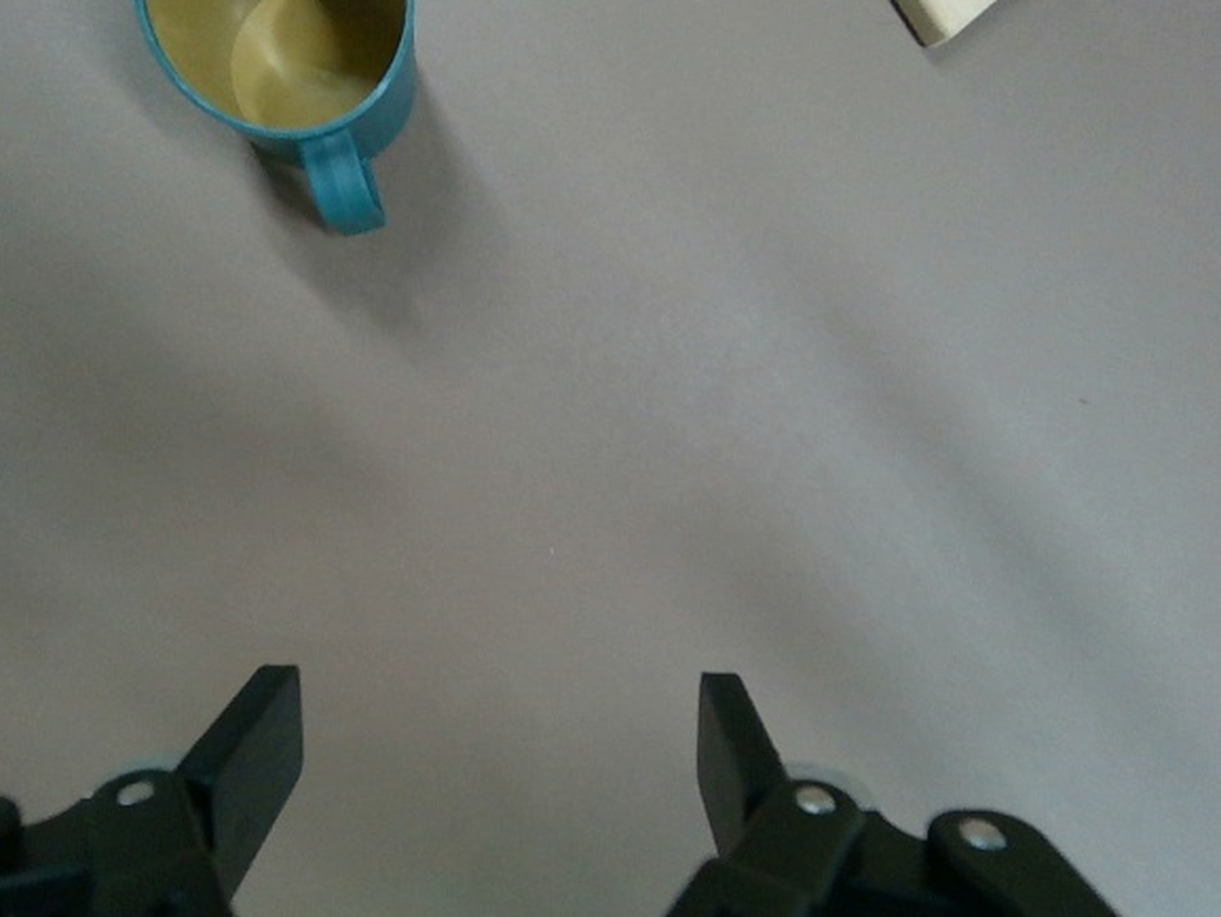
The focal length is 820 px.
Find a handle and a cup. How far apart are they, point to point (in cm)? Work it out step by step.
Handle: pixel (336, 167), depth ≈ 26.4 cm
Cup: pixel (275, 7), depth ≈ 33.0 cm
Offset in the image plane ≈ 9.6 cm
Depth offset = 33.0 − 26.4 = 6.6 cm
Total distance = √(offset in the image plane² + depth offset²) = √(9.6² + 6.6²) = 11.6 cm
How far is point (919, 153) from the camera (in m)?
0.37
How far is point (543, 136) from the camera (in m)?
0.35
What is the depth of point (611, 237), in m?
0.36
